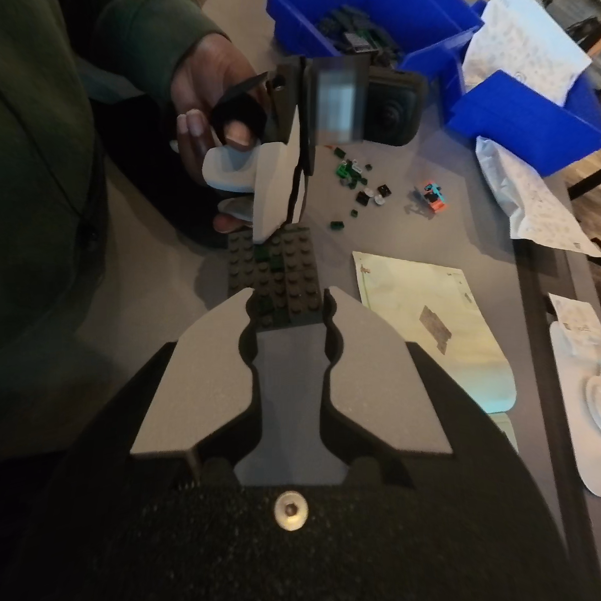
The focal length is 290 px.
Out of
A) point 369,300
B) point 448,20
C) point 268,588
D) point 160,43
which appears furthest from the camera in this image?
point 448,20

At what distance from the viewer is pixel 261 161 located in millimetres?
160

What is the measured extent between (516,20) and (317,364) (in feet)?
2.381

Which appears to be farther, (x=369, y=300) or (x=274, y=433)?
(x=369, y=300)

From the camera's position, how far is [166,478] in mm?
56

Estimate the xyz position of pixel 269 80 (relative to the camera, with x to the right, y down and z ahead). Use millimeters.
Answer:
(-19, -128, 171)

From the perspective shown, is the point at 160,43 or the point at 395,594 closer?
the point at 395,594

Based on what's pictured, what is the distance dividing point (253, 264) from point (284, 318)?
1.50 inches

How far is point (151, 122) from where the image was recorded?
28.6cm

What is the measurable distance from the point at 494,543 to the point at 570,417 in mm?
473

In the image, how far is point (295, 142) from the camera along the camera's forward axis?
0.593 feet

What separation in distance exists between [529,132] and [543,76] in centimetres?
16.8

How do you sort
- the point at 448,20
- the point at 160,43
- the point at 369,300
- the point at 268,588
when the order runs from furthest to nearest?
the point at 448,20, the point at 369,300, the point at 160,43, the point at 268,588

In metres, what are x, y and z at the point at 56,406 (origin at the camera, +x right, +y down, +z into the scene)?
(-0.169, 0.074, 0.190)

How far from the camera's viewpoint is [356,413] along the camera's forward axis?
7.0 cm

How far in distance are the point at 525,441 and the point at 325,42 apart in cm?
55.8

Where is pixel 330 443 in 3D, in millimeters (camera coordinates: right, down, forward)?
(8, 38, 75)

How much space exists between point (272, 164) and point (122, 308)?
16.9 centimetres

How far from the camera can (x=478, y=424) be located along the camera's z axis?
69 mm

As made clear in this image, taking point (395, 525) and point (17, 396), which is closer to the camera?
point (395, 525)

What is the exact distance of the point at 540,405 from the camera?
369mm

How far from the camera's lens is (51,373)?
0.642 ft

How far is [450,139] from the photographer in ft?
1.746
